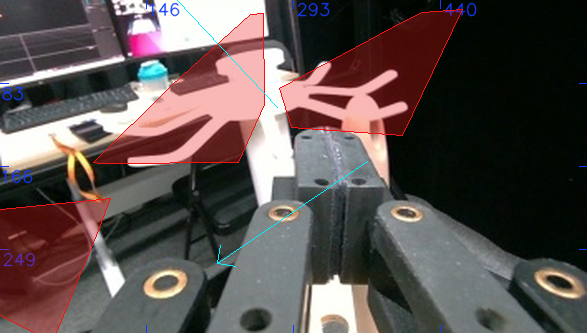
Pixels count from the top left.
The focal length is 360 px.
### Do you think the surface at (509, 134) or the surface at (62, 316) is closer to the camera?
the surface at (509, 134)

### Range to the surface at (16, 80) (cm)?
123 cm

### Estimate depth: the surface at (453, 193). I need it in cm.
145 cm

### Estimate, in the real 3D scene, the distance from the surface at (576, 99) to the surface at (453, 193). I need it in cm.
57 cm

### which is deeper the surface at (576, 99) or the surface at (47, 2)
the surface at (47, 2)

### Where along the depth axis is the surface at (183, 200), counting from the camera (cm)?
132 cm

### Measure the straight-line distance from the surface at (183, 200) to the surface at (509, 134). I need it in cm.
115 cm

